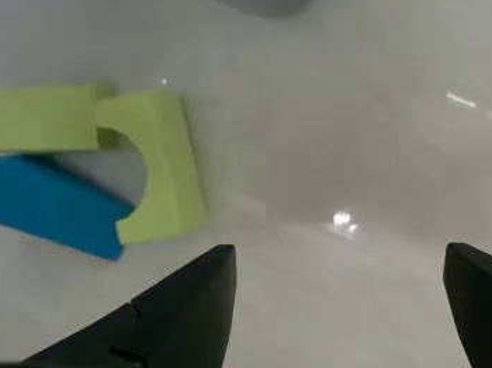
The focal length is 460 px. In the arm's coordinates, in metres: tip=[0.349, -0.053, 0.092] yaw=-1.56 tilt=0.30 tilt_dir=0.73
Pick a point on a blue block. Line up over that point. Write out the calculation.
Blue block: at (51, 208)
Where the gripper would land: (377, 207)
Offset right in the picture ≈ -0.143 m
Offset up in the picture ≈ -0.001 m
Picture right, in the arm's axes = (cos(yaw), sin(yaw)) = (cos(-1.56), sin(-1.56)) = (0.011, -1.000)
Picture up, in the arm's axes = (-sin(yaw), cos(yaw)) = (1.000, 0.011)
Move = offset right * picture right + offset up * picture up = -0.143 * (0.011, -1.000) + (-0.001) * (1.000, 0.011) = (-0.003, 0.143) m
Goal = tip + move = (0.349, -0.053) + (-0.003, 0.143) = (0.346, 0.090) m
Length of the move = sqrt((-0.003)^2 + 0.143^2) = 0.143 m
Lined up before the move (within 0.02 m)? 0.143 >= 0.02, so no
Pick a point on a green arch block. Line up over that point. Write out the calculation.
Green arch block: at (160, 165)
Where the gripper would land: (377, 207)
Offset right in the picture ≈ -0.083 m
Offset up in the picture ≈ 0.020 m
Picture right, in the arm's axes = (cos(yaw), sin(yaw)) = (cos(-1.56), sin(-1.56)) = (0.011, -1.000)
Picture up, in the arm's axes = (-sin(yaw), cos(yaw)) = (1.000, 0.011)
Move = offset right * picture right + offset up * picture up = -0.083 * (0.011, -1.000) + 0.020 * (1.000, 0.011) = (0.019, 0.083) m
Goal = tip + move = (0.349, -0.053) + (0.019, 0.083) = (0.368, 0.030) m
Length of the move = sqrt(0.019^2 + 0.083^2) = 0.085 m
Lined up before the move (within 0.02 m)? 0.085 >= 0.02, so no
